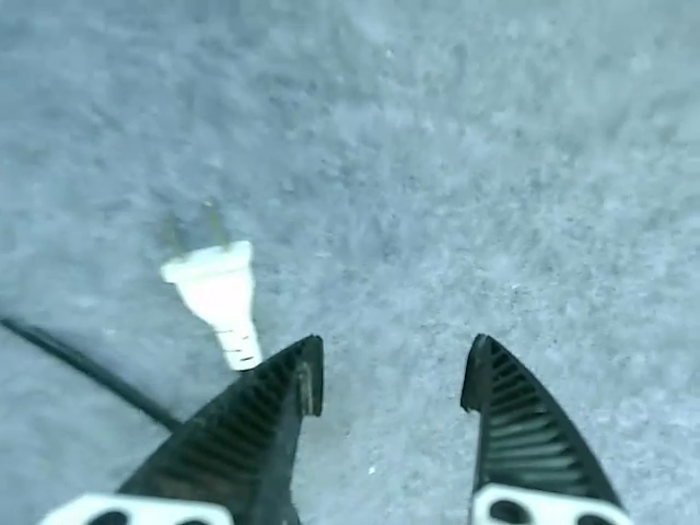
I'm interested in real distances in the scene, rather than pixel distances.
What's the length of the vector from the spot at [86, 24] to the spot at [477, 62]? ~10.3 cm
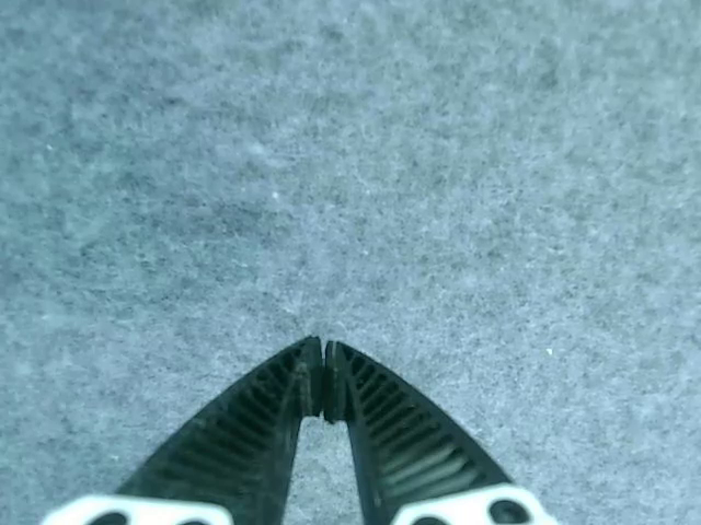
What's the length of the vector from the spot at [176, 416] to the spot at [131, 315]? ~3.3 cm
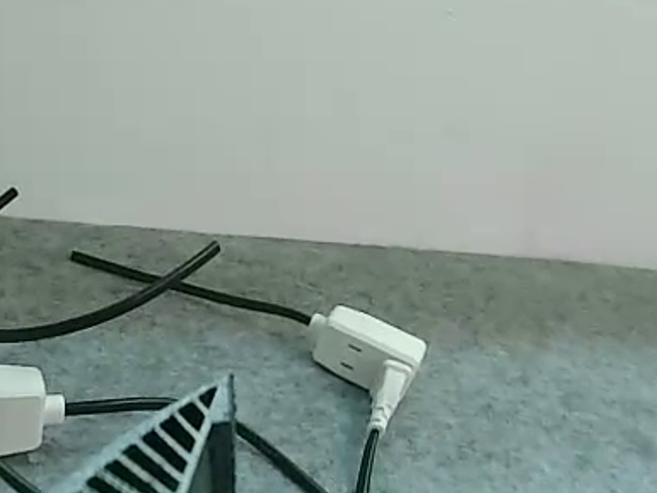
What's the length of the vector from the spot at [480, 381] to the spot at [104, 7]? ~21.2 cm
